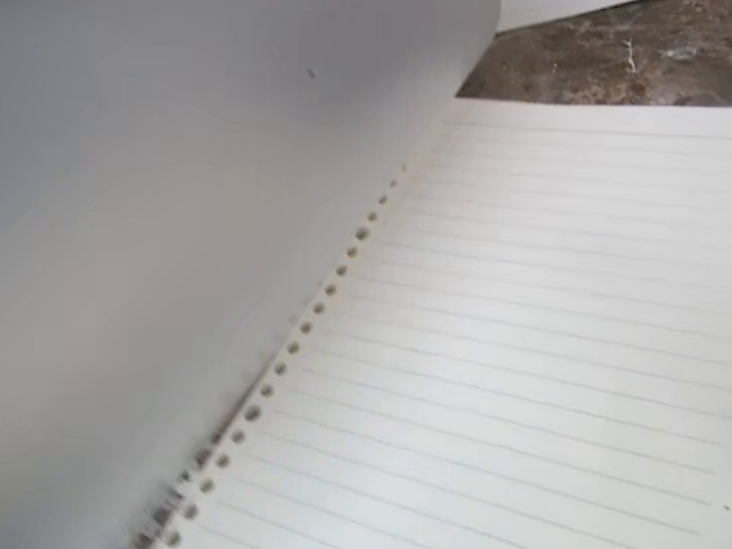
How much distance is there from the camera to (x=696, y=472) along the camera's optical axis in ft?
0.558

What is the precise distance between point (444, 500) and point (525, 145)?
158mm

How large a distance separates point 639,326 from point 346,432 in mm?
105

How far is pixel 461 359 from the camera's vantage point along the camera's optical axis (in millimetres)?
230

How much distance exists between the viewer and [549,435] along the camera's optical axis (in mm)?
197

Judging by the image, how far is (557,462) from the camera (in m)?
0.190

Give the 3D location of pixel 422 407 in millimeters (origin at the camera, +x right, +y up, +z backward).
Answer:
(20, -42, -223)

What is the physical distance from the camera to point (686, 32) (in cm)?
30.4

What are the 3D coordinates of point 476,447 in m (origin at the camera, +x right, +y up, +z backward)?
(0.035, -0.051, -0.205)

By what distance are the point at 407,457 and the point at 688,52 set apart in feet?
0.706

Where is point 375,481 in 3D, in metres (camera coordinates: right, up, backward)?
(0.004, -0.063, -0.213)

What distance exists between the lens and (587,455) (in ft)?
0.617

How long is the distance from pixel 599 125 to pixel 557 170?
1.16 inches

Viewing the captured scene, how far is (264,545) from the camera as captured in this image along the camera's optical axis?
8.52 inches

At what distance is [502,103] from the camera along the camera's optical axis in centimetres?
31.9

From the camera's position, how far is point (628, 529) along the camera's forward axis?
16.9 cm
